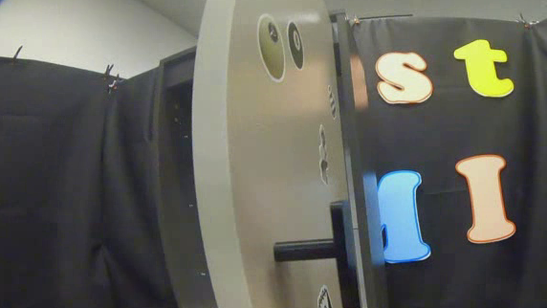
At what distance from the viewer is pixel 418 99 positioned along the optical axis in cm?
93.5

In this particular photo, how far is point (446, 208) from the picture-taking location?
2.658 ft

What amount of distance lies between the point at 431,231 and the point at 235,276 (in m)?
0.890

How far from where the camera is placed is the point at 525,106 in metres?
0.799

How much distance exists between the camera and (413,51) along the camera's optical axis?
1002mm

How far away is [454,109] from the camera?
2.907ft

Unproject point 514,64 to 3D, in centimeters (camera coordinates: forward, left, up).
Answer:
(84.9, -83.3, 45.2)

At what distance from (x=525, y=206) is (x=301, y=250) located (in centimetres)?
100.6

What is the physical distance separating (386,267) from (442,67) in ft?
2.674

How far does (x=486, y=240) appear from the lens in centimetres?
74.3

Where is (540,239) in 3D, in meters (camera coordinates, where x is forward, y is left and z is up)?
(0.661, -0.843, -0.271)

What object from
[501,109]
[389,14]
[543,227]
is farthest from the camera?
[389,14]

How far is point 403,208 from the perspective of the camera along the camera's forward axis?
0.831m

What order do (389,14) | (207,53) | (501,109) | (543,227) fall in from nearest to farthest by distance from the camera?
(207,53)
(543,227)
(501,109)
(389,14)

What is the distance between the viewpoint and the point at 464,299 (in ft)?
2.348

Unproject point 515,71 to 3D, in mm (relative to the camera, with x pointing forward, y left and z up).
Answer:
(841, -834, 418)

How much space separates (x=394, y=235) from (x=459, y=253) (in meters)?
0.228

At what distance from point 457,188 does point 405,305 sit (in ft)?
1.502

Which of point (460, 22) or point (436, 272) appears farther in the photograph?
point (460, 22)

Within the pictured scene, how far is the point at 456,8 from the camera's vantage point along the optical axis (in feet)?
3.343

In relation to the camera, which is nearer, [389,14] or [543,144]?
[543,144]

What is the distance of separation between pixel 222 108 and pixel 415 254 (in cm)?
88.2

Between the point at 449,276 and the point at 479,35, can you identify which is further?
the point at 479,35
